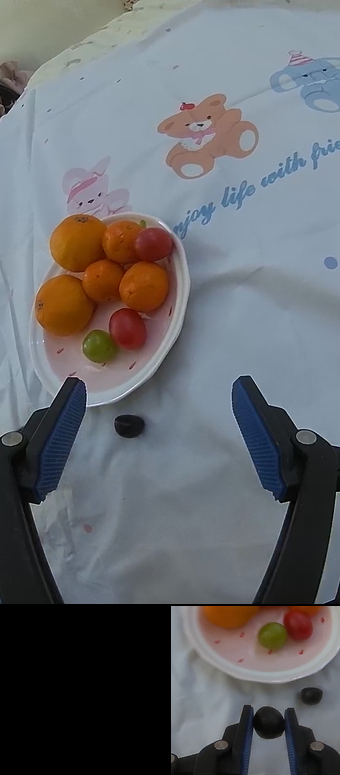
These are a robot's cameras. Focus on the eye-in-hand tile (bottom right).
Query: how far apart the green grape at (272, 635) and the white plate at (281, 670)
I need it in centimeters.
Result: Roughly 4.0 cm
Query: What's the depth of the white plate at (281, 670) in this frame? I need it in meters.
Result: Roughly 0.184 m
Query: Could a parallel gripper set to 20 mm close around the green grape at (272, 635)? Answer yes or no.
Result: No
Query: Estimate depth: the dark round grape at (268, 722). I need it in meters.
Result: Roughly 0.109 m
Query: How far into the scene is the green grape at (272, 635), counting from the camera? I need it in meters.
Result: Roughly 0.187 m
